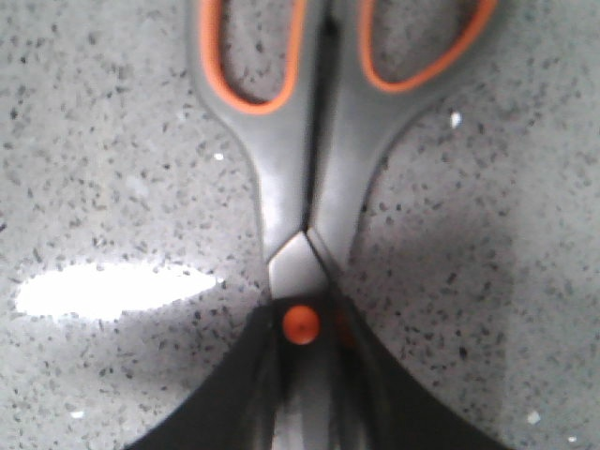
[INFO] the scissors at (305, 187) z-depth (inches): 5
[INFO] the spot at pixel (266, 96) depth (inches): 5
[INFO] the spot at pixel (13, 399) z distance from camera (inches): 5
[INFO] depth of the spot at pixel (488, 385) (inches): 5
[INFO] distance camera to the spot at pixel (151, 157) (inches): 5
[INFO] the spot at pixel (493, 427) to the spot at pixel (22, 344) dist (inches): 5
[INFO] the spot at pixel (493, 427) distance from lens (inches): 5
